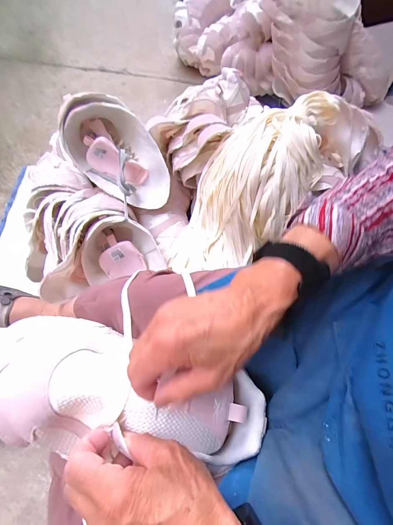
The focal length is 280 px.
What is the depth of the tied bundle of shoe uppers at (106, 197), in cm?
58.4
